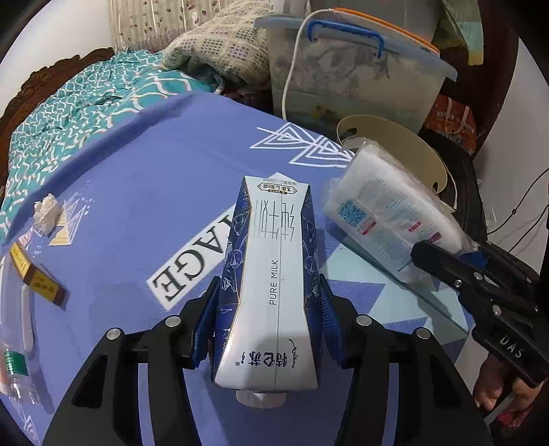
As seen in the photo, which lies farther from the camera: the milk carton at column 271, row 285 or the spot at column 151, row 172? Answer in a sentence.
The farther one is the spot at column 151, row 172.
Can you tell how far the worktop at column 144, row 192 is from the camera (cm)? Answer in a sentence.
Its depth is about 21.8 cm.
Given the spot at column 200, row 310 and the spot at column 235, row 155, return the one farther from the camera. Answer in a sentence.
The spot at column 235, row 155 is more distant.
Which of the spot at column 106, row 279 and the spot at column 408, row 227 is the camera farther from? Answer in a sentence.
The spot at column 106, row 279 lies farther out.
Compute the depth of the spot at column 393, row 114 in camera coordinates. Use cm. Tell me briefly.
Roughly 34.8 cm from the viewpoint.
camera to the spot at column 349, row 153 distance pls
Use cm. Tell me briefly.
Depth: 22.7 cm.
